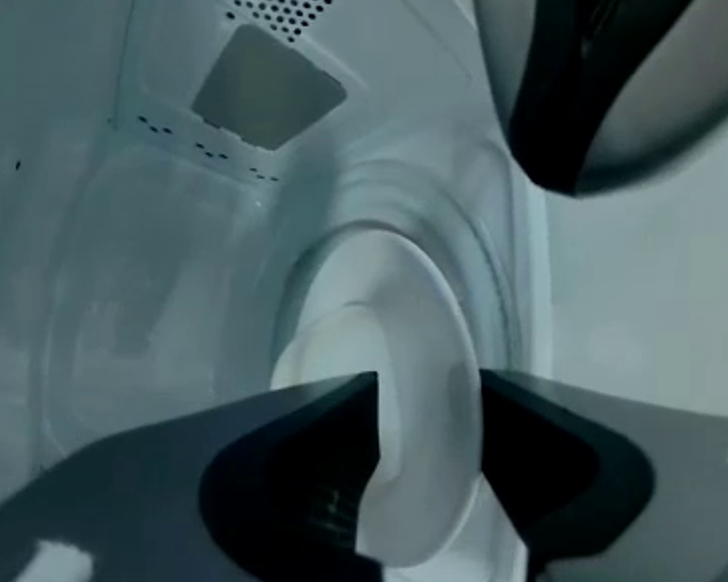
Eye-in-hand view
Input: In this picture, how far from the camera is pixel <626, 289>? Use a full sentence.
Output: The depth of pixel <626, 289> is 12.2 centimetres.
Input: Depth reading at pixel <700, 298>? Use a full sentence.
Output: From the viewpoint of this photo, pixel <700, 298> is 9.3 centimetres away.
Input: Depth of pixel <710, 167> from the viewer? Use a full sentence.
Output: The camera is separated from pixel <710, 167> by 8.5 centimetres.
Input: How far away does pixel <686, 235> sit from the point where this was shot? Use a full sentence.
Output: From where the picture was taken, pixel <686, 235> is about 9.9 centimetres away.
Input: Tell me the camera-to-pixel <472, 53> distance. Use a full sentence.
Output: Looking through the camera, pixel <472, 53> is about 11.4 centimetres away.
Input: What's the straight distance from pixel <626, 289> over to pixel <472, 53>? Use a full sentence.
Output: The distance of pixel <626, 289> from pixel <472, 53> is about 15.0 centimetres.
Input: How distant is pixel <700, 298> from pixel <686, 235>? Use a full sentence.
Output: Measured point to point, pixel <686, 235> and pixel <700, 298> are 3.4 centimetres apart.
